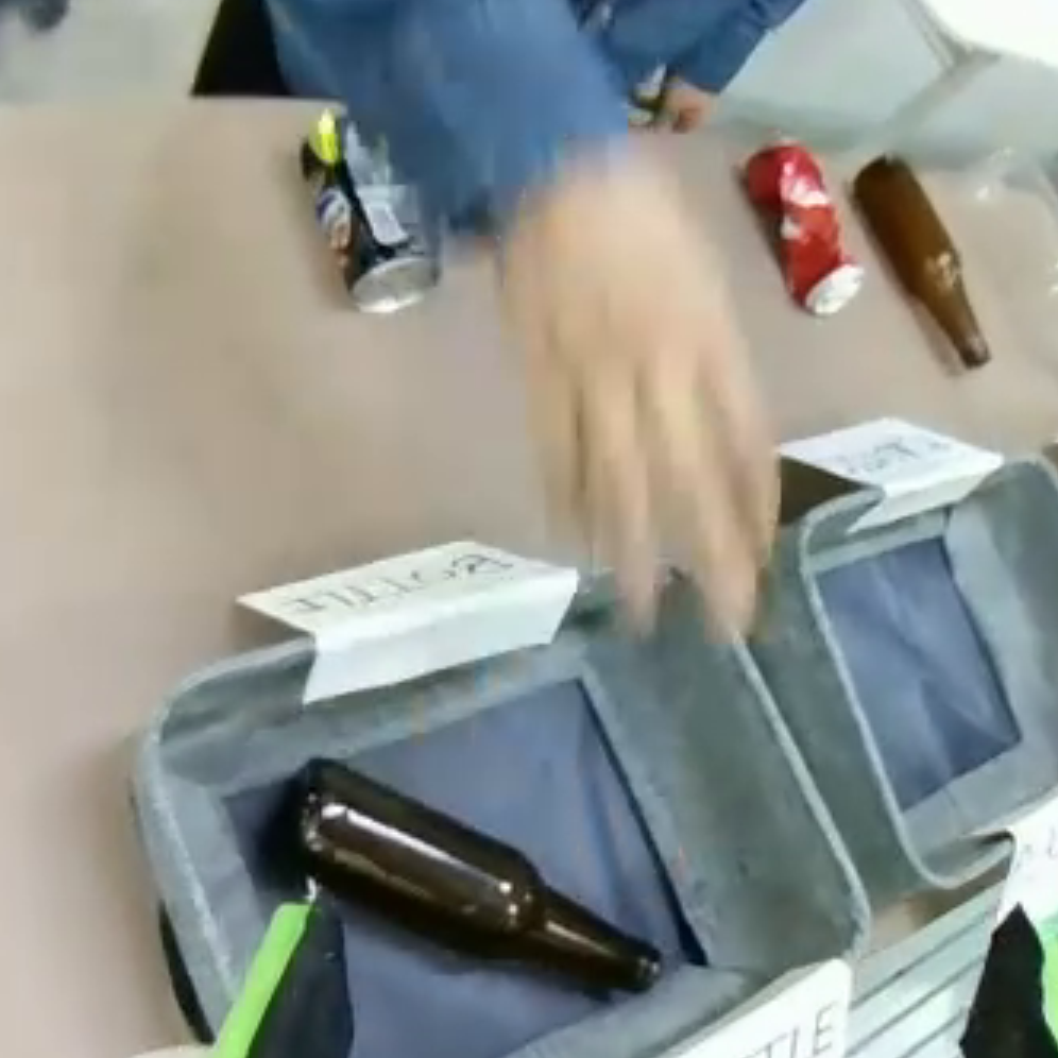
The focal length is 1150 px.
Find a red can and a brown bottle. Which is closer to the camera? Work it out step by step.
Red can: pixel (785, 183), depth ≈ 75.5 cm
Brown bottle: pixel (380, 849), depth ≈ 48.2 cm
Compare the depths: 48.2 < 75.5
Closer to the camera: brown bottle
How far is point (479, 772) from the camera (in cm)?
58.5
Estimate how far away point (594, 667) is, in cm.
63.0
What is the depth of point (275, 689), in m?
0.488
